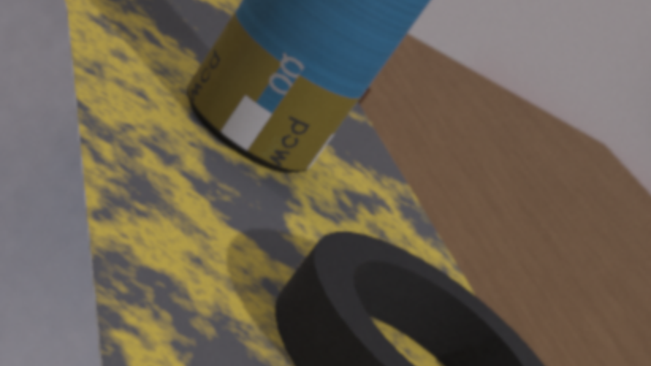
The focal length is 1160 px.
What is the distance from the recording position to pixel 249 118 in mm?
484

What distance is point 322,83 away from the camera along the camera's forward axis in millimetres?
480

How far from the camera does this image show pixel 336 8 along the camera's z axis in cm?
46.7

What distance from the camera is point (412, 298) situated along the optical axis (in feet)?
1.434

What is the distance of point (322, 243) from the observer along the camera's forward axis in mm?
401

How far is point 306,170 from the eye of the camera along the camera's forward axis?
515 mm

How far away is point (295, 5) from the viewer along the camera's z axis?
1.542ft

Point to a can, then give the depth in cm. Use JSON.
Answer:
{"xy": [323, 16], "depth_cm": 46.8}
